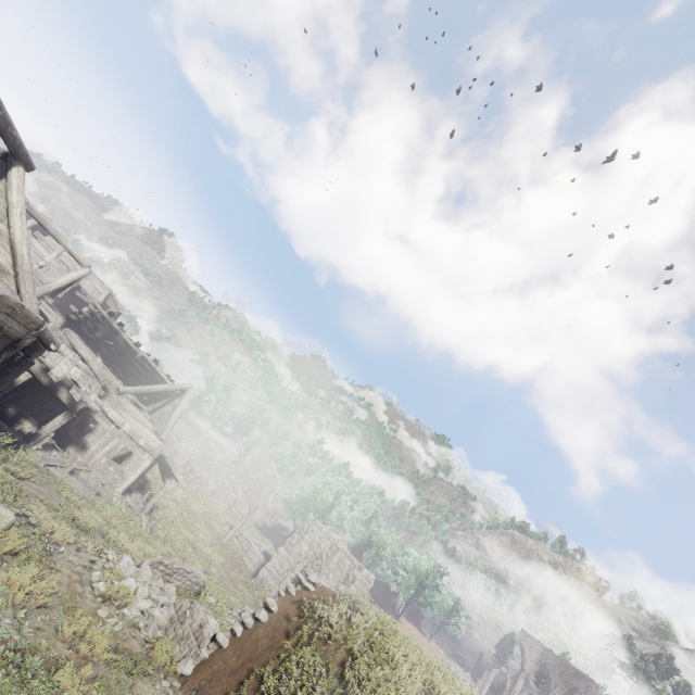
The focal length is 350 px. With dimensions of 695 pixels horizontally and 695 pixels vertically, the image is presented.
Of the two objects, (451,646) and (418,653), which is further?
(451,646)

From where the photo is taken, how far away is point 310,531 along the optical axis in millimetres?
25109

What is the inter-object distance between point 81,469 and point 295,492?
2684 cm

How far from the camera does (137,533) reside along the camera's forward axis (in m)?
15.6

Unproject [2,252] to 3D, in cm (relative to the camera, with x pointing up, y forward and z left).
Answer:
(273, 998, 991)

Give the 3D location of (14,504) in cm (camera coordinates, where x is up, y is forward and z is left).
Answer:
(-401, 888, 851)

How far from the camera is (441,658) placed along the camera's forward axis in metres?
47.6

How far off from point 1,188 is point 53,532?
32.5 ft

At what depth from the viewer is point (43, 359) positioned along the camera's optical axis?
13805 millimetres

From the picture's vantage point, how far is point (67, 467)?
15.0 metres

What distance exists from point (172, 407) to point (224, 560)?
1074 cm

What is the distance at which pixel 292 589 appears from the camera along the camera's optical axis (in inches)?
313

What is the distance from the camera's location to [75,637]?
6172 mm

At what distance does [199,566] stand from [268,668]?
1473 centimetres

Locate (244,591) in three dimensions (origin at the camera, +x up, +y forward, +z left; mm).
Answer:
(-14514, 20688, 6109)

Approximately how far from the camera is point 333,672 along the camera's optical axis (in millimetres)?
6430

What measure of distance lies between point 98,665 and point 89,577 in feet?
8.24

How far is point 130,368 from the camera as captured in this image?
23891 millimetres

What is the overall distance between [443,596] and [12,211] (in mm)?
54108

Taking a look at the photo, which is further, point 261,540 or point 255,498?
point 255,498

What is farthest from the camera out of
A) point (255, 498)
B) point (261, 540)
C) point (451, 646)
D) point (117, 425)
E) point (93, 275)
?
point (451, 646)

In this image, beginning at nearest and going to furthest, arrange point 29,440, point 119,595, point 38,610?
1. point 38,610
2. point 119,595
3. point 29,440

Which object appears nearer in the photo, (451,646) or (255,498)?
(255,498)
